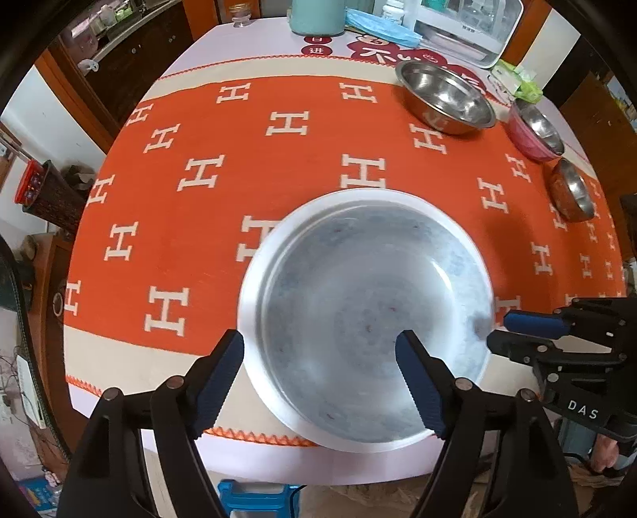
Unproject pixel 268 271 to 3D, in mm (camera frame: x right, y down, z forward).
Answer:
(-38, 1, 190)

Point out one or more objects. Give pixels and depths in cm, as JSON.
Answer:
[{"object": "orange tablecloth", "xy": [191, 223], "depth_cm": 21.7}, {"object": "white plate", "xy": [255, 279], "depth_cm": 18.7}, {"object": "patterned plate", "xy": [370, 315], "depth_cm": 18.9}]

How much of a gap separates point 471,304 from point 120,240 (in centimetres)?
36.2

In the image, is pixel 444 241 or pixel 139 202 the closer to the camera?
pixel 444 241

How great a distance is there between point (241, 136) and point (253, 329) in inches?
8.48

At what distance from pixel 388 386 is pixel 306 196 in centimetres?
18.6

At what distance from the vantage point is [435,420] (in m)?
0.07

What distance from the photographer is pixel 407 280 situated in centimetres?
19.5

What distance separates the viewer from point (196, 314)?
0.645 feet

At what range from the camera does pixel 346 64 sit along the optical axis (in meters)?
0.30

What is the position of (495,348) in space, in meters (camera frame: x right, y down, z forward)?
(0.128, 0.056, 0.135)

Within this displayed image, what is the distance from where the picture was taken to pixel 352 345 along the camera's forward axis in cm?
18.3

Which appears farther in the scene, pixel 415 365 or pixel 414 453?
pixel 414 453

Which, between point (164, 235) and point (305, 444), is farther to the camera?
point (164, 235)

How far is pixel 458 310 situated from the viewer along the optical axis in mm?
185

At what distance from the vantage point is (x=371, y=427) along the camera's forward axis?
0.15 meters

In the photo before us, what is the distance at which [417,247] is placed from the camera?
194mm

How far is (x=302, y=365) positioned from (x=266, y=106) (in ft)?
0.98
